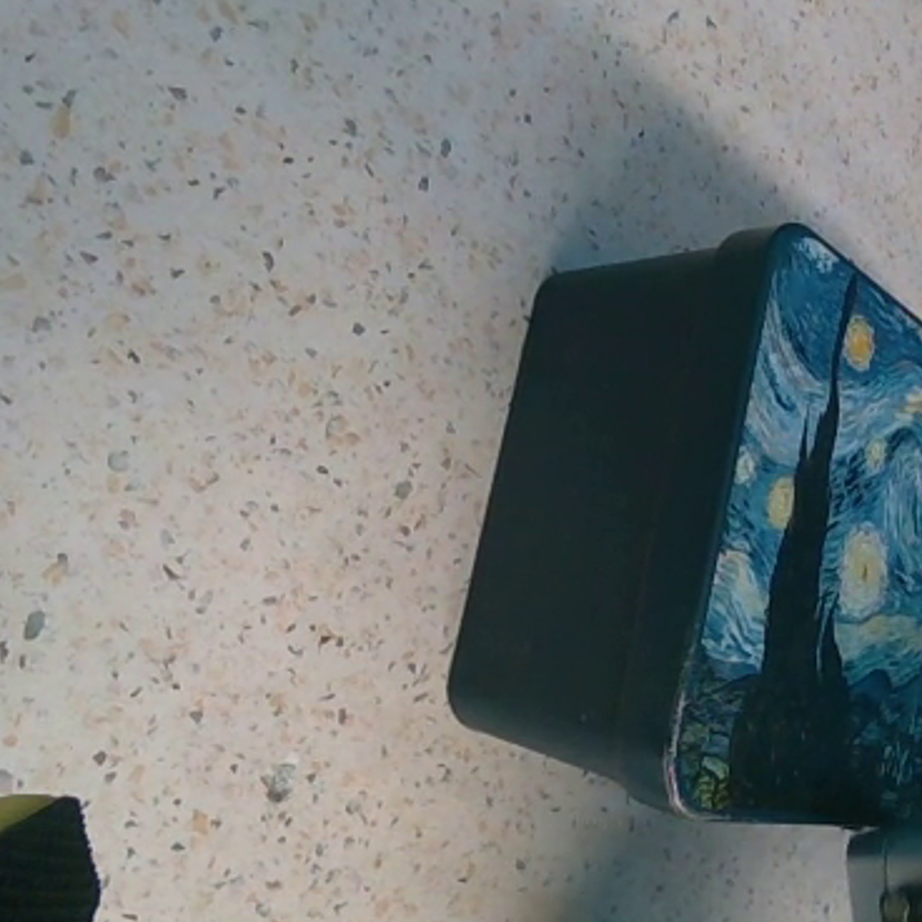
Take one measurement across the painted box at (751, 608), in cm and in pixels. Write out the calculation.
Physical size ≈ 12.5 cm
Endpoints: (710, 816), (824, 246)
Size in pixels = √((824 − 710)² + (816 − 246)²) = 581 px
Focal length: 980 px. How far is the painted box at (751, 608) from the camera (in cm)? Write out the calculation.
Depth = focal length × physical size / size in pixels = 980 × 12.5 / 581 = 21.1 cm
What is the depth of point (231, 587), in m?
0.205
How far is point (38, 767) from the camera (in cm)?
18.0
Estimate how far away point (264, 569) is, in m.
0.209
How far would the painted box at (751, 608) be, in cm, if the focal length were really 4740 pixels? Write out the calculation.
Depth = focal length × physical size / size in pixels = 4740 × 12.5 / 581 = 102.0 cm
